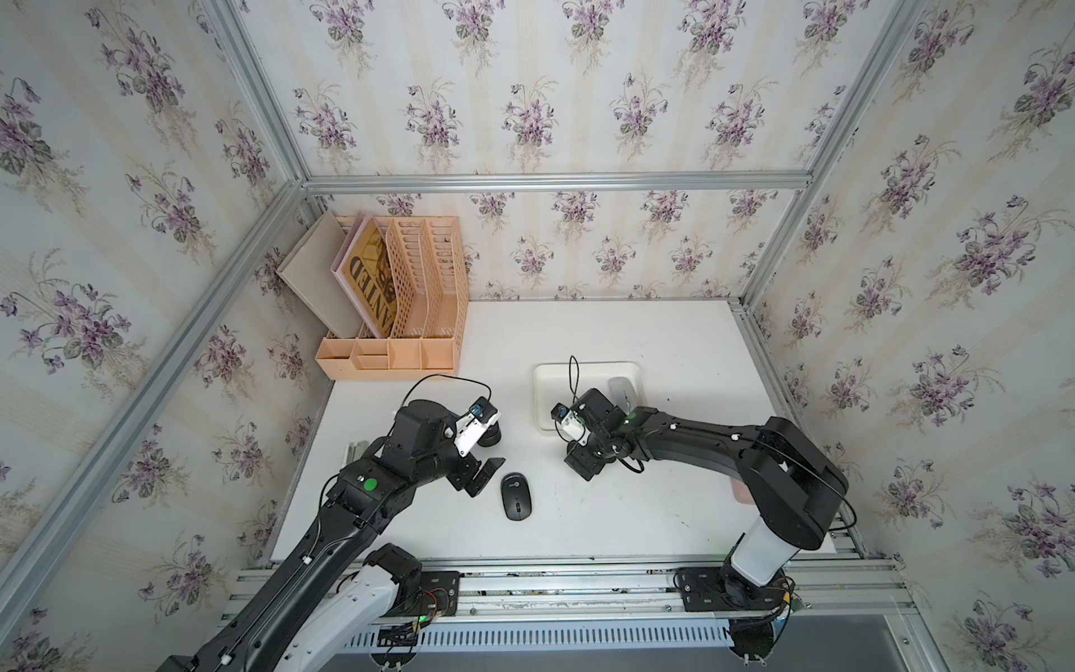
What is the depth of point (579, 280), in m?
1.228
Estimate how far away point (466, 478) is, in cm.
64.2
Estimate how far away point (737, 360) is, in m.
1.100
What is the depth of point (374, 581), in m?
0.610
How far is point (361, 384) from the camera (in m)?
1.043
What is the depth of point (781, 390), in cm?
108.8
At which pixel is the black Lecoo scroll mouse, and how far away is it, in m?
(515, 488), 0.852 m
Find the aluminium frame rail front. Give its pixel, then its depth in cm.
(846, 587), 76.2 cm
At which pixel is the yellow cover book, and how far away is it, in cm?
(366, 270), 96.6 cm
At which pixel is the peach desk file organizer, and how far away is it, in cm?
(388, 296), 106.6 cm
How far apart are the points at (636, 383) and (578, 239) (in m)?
0.420
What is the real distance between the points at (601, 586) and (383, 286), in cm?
83.5
